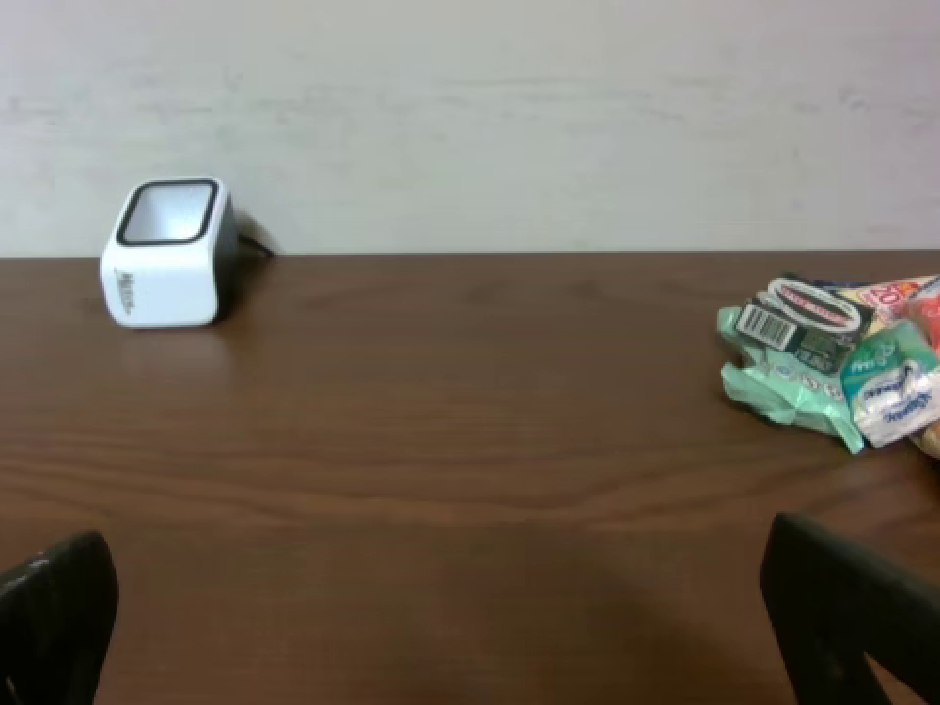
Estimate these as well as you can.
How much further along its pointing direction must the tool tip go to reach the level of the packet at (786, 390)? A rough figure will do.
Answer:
~26 cm
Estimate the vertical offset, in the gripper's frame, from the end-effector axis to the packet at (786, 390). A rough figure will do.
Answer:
Down by 10 cm
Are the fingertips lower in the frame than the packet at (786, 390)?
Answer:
Yes
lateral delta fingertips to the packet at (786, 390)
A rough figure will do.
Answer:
Right by 21 cm
